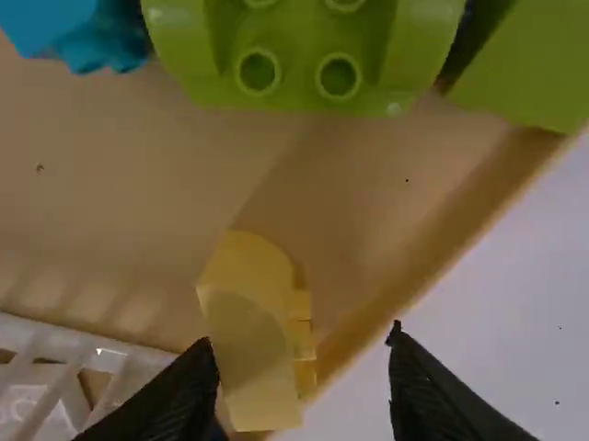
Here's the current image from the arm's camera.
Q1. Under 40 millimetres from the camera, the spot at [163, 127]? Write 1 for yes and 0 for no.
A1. 0

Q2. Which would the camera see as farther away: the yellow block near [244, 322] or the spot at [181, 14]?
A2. The yellow block near [244, 322].

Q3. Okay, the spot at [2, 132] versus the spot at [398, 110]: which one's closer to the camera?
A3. The spot at [398, 110].

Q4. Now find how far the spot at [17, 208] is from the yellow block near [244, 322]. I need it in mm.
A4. 84 millimetres.

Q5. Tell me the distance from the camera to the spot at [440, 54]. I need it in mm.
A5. 67 millimetres.

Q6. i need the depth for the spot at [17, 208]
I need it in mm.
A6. 110 millimetres.

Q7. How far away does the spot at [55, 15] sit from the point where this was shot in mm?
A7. 62 millimetres.

